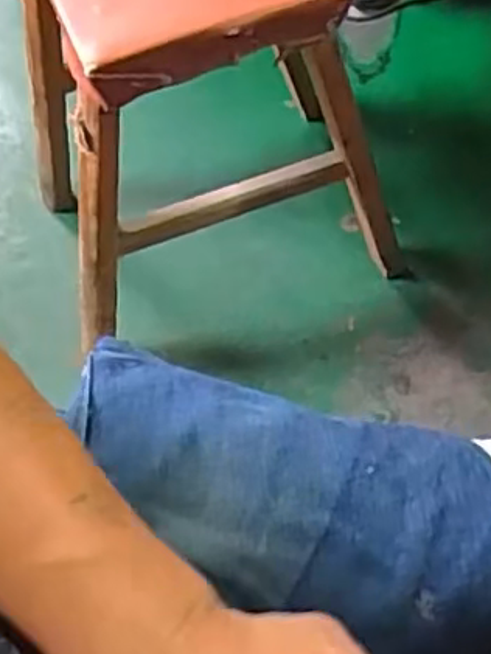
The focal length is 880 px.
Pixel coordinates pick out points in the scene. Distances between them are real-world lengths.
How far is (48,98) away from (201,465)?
70.3 cm

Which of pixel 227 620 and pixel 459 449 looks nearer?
pixel 227 620

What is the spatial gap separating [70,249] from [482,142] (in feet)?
1.930

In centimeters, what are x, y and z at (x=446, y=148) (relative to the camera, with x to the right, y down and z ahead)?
(28.8, -25.6, 121.9)

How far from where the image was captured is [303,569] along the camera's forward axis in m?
0.430

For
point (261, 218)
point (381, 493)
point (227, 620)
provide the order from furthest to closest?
point (261, 218) → point (381, 493) → point (227, 620)

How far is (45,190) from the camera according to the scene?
1.244 meters

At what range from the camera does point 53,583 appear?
0.314 meters

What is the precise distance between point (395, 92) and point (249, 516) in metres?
1.033

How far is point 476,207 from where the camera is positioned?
45.87 inches

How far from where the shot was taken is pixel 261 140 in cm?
125.3

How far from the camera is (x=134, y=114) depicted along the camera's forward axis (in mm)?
1185

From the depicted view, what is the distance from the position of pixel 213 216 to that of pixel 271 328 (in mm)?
215

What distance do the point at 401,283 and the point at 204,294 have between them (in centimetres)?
25.6

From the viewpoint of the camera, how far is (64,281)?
1.157 metres

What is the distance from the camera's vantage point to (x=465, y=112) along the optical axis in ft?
4.137

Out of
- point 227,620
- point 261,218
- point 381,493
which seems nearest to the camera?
point 227,620

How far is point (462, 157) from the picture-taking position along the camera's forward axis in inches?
47.53

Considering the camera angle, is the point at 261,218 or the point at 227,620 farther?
the point at 261,218

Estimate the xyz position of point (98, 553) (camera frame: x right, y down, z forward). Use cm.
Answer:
(-4.9, 7.8, 31.9)

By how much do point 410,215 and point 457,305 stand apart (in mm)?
157

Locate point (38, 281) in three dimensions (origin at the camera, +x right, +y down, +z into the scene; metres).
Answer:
(-0.256, -0.059, 1.168)
